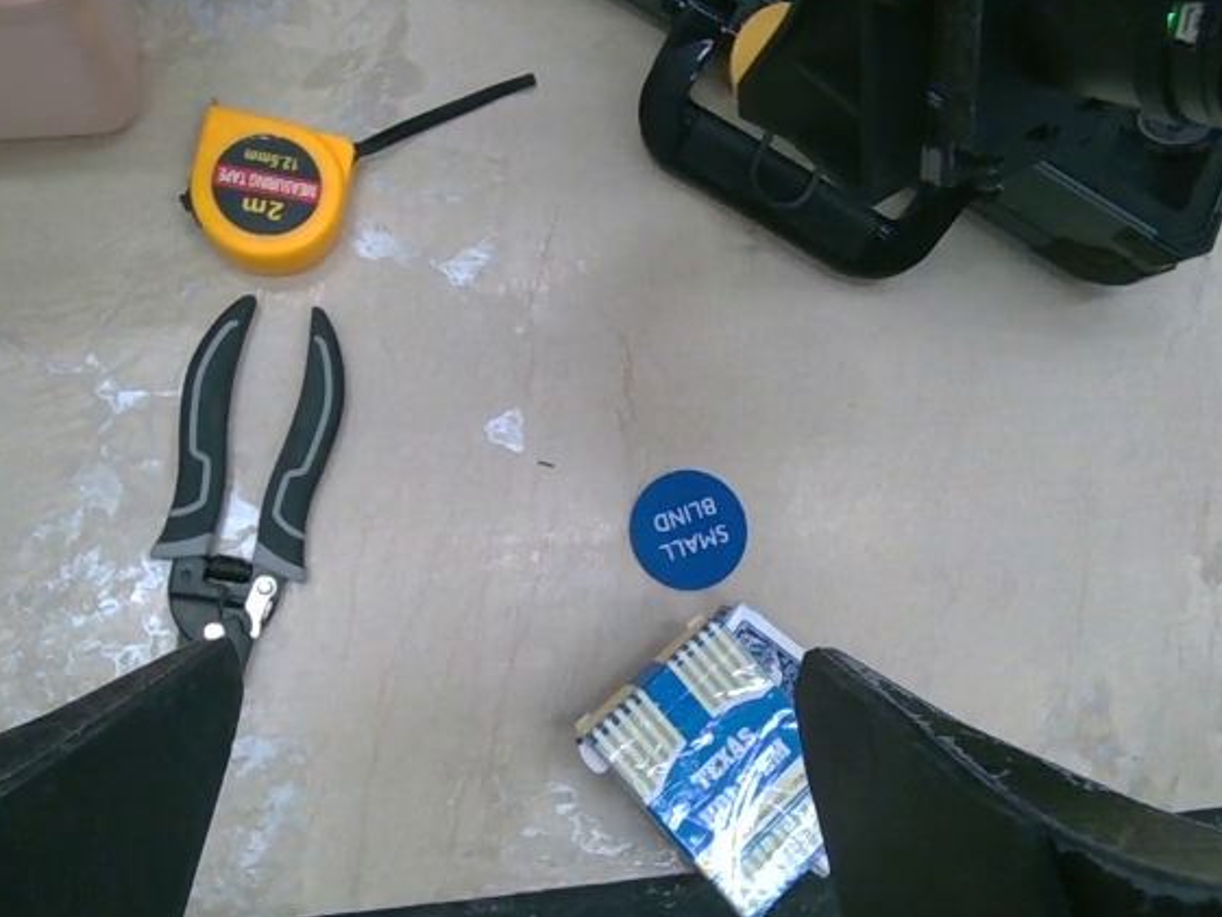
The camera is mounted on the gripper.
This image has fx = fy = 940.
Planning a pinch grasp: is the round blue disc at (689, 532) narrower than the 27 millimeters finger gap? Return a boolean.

False

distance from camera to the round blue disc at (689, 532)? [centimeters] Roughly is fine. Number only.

38

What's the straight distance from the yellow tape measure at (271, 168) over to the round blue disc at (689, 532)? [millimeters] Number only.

215

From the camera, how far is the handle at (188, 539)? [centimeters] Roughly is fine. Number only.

34

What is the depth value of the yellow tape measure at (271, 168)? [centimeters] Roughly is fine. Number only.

35

